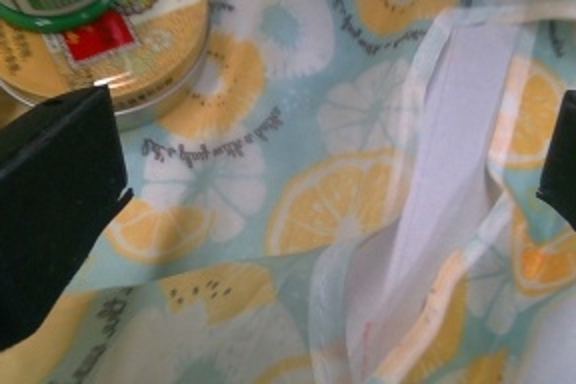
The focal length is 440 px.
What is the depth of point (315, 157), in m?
0.151
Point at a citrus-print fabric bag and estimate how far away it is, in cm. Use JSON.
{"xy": [303, 131], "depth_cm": 15.4}
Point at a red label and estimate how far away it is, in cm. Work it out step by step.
Position in the image: (105, 35)
Edges: (69, 49), (128, 24)
Span in the image = sqrt((128 - 69)^2 + (49 - 24)^2) = 64 px
Real span ≈ 1.8 cm
Depth = focal length * real span / span in the image = 440 * 1.8 / 64 = 12.4 cm
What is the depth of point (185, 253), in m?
0.131
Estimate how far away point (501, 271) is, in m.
0.143
